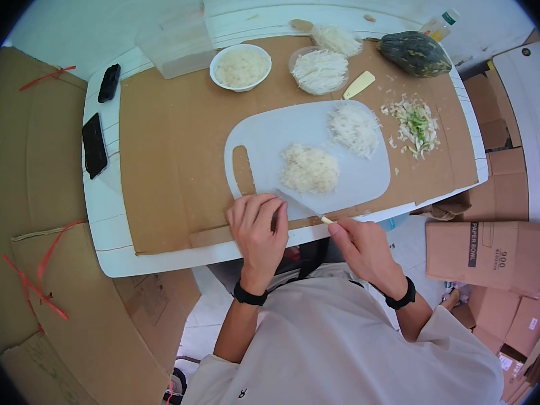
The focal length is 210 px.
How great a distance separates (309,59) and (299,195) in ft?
0.860

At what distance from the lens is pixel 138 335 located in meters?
0.393

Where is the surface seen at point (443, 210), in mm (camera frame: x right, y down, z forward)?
(857, 37, 759)

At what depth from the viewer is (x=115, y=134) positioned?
1.175ft

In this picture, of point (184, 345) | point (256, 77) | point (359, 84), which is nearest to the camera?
point (256, 77)

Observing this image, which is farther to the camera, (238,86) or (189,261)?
(189,261)

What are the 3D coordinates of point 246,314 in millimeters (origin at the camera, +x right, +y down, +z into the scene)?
(-43, 201, 333)

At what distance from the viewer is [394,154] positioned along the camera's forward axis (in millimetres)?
376

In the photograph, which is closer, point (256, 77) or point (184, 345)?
point (256, 77)

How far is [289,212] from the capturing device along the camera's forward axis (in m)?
0.369

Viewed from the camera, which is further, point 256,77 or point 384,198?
point 384,198

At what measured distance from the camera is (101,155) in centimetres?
35.0

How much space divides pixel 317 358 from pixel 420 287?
1.367 metres

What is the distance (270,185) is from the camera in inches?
14.47

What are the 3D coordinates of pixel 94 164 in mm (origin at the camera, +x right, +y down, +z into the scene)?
(-409, -91, 346)

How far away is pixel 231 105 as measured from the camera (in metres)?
0.362

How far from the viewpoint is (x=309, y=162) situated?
34.5 cm

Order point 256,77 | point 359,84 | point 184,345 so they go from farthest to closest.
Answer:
point 184,345
point 359,84
point 256,77

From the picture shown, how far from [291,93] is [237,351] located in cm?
51.2

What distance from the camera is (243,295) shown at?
0.337 metres

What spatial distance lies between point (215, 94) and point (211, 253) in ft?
1.011

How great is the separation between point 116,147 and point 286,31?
1.529 ft

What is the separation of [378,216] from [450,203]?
2.679 feet
